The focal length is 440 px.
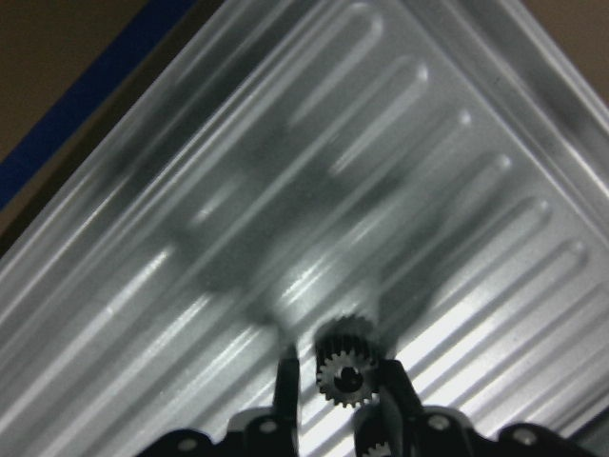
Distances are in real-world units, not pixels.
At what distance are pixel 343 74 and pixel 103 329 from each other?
0.389ft

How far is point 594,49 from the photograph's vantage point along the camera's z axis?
13.3 cm

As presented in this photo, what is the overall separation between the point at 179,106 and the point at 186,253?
48 mm

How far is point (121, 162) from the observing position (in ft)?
0.463

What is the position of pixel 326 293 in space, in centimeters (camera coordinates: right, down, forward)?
(0.7, 2.2, 15.2)

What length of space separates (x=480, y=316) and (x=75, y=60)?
156 millimetres

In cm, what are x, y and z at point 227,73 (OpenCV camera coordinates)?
(-2.4, -4.7, 13.5)

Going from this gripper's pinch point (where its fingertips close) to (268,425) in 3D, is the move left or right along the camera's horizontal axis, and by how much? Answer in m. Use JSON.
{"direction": "left", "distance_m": 0.021}

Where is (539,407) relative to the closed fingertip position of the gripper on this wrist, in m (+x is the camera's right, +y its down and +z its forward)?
(0.073, 0.008, 0.001)

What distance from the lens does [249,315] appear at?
154 mm

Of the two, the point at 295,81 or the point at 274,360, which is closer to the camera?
the point at 295,81

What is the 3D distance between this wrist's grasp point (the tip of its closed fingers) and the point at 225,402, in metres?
0.042

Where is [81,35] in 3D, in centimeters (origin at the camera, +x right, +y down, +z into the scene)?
(-6.9, -5.9, 13.4)

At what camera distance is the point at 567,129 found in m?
0.138

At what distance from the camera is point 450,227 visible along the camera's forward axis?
0.482ft

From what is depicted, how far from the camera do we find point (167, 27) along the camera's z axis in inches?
5.24

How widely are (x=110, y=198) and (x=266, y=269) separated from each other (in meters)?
0.056

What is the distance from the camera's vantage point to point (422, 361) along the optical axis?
157mm

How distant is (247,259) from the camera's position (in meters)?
0.150

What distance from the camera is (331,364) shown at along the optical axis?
5.73 inches

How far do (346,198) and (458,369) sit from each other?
7.4 cm

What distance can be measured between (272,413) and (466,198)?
0.089 metres

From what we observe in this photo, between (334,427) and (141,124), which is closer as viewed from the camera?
(141,124)

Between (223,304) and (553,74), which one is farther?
(223,304)
